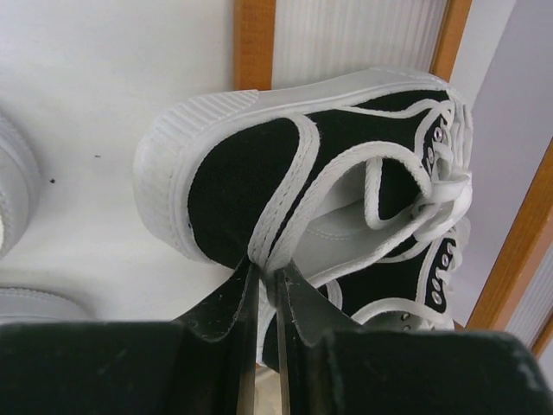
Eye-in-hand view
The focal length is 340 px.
[request] Depth reading at the surface at [206, 84]? In cm, please. Return JSON.
[reply] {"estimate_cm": 18.5}
[request] Depth reading at the surface at [409, 207]? In cm, please. Return JSON.
[reply] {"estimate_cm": 17.2}
[request] Depth reading at the surface at [252, 210]? In cm, please. Return JSON.
[reply] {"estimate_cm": 12.7}
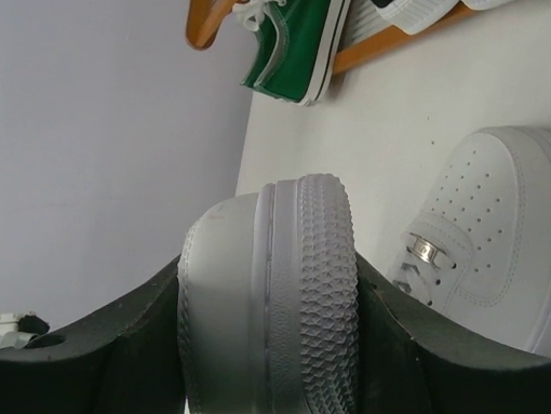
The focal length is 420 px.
[request] Depth reading at the surface at [222, 185]? In cm, please. Return JSON.
[reply] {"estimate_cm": 92.2}
[request] Depth reading at the surface at [533, 341]? In cm, please. Return JSON.
[reply] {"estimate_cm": 22.8}
[request] Depth reading at the surface at [27, 158]? In cm, please. Return JSON.
[reply] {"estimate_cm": 78.8}
